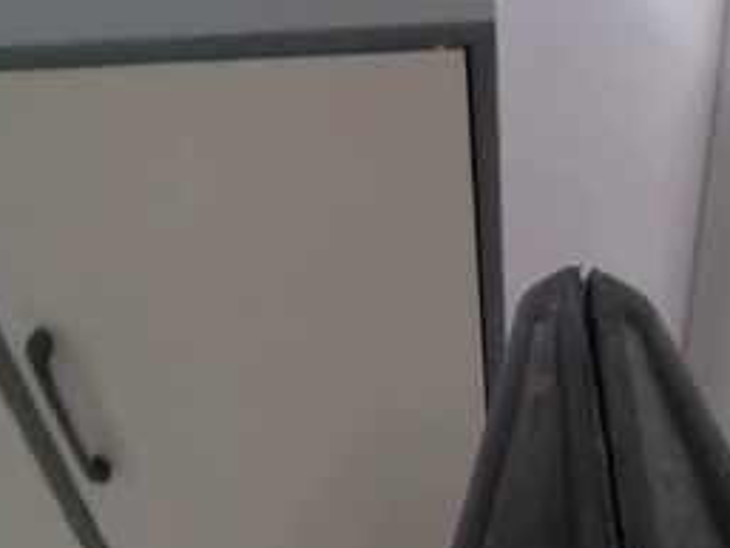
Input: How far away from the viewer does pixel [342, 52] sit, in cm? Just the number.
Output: 31.2
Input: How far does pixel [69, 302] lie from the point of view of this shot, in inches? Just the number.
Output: 14.8
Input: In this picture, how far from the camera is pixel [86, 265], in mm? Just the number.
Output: 365
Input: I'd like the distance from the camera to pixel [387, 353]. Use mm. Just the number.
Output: 382
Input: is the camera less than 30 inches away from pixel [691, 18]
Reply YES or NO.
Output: YES
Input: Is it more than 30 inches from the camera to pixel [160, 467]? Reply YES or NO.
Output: NO
